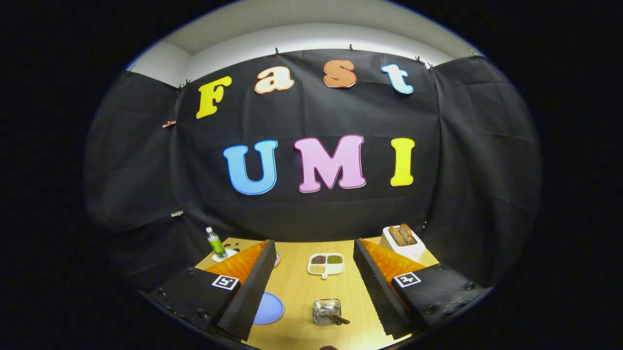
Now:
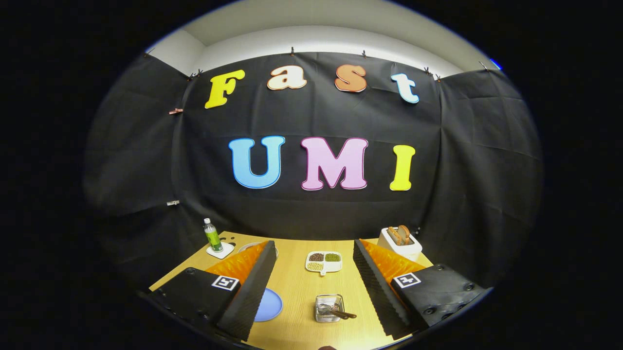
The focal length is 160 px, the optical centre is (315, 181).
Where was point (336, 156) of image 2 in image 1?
[331, 156]
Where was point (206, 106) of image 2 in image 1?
[197, 116]
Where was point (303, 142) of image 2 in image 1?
[296, 144]
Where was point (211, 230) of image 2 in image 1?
[214, 238]
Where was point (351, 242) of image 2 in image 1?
[352, 242]
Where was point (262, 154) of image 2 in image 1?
[256, 160]
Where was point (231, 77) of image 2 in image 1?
[219, 84]
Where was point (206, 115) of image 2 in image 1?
[198, 125]
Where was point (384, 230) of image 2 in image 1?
[386, 229]
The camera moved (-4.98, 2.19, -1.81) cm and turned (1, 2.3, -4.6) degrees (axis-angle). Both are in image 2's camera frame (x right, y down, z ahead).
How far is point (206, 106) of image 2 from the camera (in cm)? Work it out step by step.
Same point in image 1: (197, 116)
Lens distortion: too large to triangulate
Depth by eye ≈ 74.5 cm
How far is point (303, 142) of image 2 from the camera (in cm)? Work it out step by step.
Same point in image 1: (296, 144)
Lens distortion: too large to triangulate
Depth by eye ≈ 81.9 cm
